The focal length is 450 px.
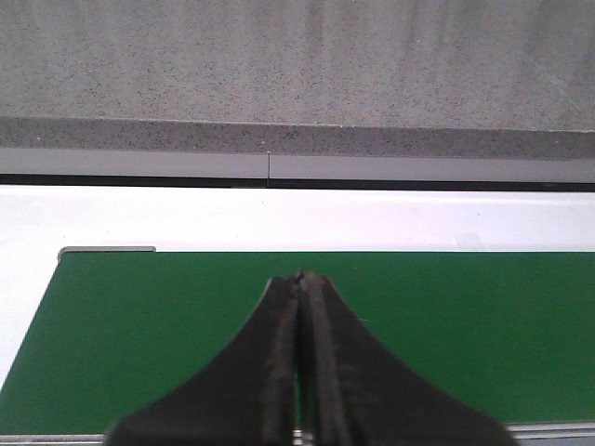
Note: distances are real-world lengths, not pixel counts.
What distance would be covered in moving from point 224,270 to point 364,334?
11.89 inches

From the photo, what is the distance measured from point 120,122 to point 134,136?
0.021m

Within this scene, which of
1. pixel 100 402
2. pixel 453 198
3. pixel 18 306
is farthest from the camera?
pixel 453 198

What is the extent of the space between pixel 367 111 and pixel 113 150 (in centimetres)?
29.4

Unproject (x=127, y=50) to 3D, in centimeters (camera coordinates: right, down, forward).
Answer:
(-22.7, -20.2, 61.2)

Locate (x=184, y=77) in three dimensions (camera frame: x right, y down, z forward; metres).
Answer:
(-0.140, -0.154, 0.564)

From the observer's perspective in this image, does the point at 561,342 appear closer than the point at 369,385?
No

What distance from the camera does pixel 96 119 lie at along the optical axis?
48.6 cm

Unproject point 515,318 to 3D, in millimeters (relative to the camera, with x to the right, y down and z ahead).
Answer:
(167, 89, 354)

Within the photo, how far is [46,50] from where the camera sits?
59.8 cm

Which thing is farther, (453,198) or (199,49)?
(199,49)

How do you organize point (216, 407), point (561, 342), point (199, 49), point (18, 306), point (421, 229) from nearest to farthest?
point (216, 407)
point (561, 342)
point (18, 306)
point (421, 229)
point (199, 49)

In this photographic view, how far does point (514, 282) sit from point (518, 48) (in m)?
0.458

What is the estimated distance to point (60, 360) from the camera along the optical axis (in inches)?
12.22

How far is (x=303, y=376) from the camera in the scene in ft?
0.293

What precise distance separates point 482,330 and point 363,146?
24.6 cm

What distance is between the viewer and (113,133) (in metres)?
0.498

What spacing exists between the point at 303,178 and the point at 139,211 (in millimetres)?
196

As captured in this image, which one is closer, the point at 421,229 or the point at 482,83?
the point at 421,229

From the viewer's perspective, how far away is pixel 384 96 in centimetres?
55.8

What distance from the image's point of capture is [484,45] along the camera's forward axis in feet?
2.284

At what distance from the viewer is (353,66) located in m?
0.617

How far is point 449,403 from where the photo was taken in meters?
0.063
